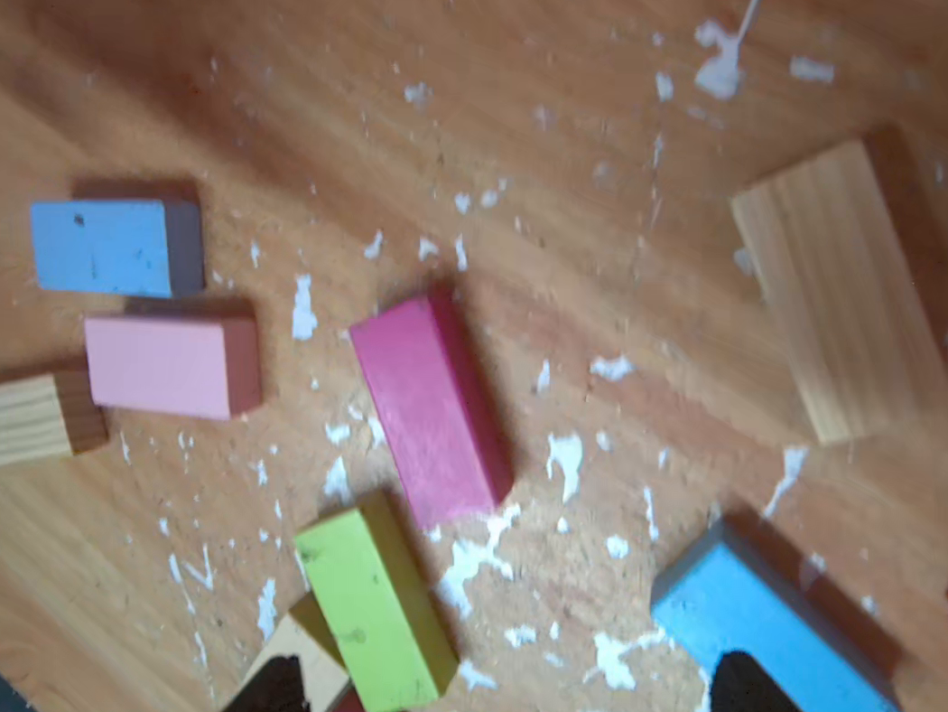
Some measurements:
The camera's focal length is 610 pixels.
<question>I need the length of the pale wooden block at pixel 813,221. Use centimeters. Roughly is fine.</question>
<answer>about 6 centimeters</answer>
<question>Give me the range from the camera to the pale wooden block at pixel 813,221. Use centimeters. Roughly is fine.</question>
<answer>about 14 centimeters</answer>
